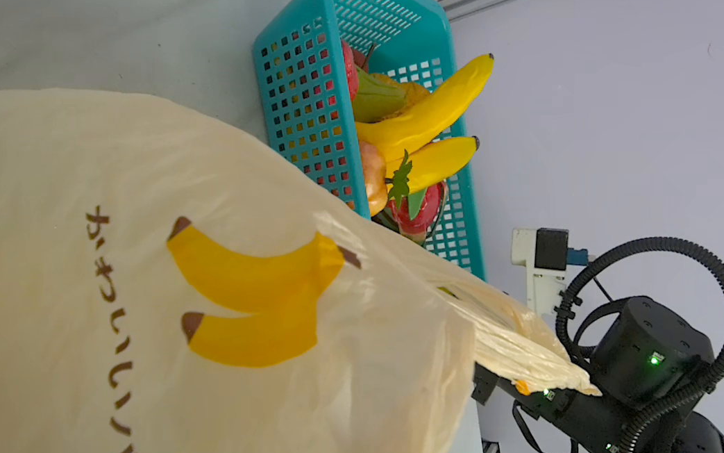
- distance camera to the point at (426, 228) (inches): 20
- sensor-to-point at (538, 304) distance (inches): 15
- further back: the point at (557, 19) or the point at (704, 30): point at (557, 19)
